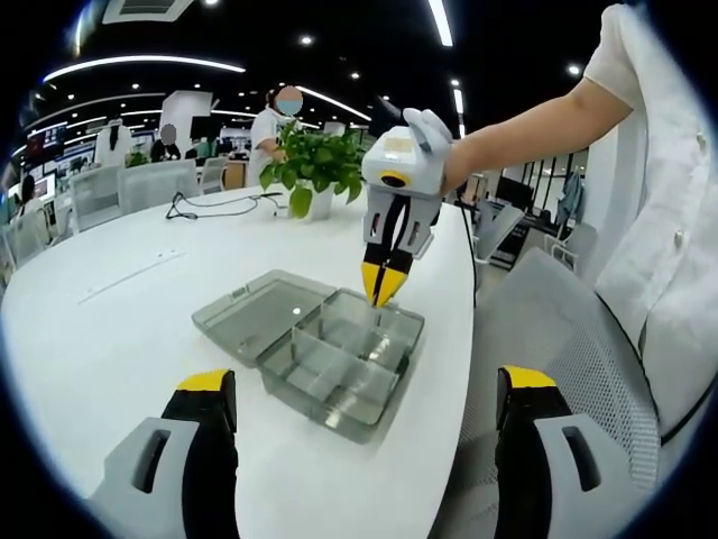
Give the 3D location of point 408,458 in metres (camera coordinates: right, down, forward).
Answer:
(0.038, 0.164, 0.152)

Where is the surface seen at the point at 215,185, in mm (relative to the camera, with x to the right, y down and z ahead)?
(-1820, -1011, 2363)

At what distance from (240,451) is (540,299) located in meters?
0.376

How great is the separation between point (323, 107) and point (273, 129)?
4.393 m

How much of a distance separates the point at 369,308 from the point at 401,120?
204.4 cm

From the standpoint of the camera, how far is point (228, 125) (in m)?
3.903

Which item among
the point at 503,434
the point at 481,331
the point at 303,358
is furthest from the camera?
the point at 481,331

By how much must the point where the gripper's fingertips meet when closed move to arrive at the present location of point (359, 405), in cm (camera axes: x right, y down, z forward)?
(-0.8, 7.3, 8.4)

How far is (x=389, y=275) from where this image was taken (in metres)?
0.242

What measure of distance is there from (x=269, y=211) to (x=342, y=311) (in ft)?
1.942

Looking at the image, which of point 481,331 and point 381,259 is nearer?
point 381,259

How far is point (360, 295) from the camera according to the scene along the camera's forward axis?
11.83 inches

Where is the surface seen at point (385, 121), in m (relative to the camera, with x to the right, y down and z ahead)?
(0.177, -1.220, 1.698)

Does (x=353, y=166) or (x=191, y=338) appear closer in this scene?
(x=191, y=338)

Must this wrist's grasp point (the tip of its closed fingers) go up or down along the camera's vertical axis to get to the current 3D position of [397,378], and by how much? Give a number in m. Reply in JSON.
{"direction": "down", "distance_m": 0.033}

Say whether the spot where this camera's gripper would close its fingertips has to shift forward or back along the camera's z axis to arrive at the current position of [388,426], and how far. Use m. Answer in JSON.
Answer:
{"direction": "forward", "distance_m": 0.067}

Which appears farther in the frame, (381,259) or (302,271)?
(302,271)

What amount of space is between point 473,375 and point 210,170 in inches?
117.15

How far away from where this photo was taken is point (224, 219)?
24.87 inches

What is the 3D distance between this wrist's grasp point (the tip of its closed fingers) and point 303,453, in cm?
11.1

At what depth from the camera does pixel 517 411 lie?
0.204ft

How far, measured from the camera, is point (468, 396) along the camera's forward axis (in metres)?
0.234

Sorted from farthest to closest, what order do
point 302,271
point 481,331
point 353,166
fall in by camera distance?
point 353,166
point 302,271
point 481,331

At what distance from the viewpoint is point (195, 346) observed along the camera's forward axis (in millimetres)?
214

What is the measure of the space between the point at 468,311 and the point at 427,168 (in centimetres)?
28.4

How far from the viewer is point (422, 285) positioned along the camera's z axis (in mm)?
445

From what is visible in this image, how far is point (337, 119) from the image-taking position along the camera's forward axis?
5029 mm
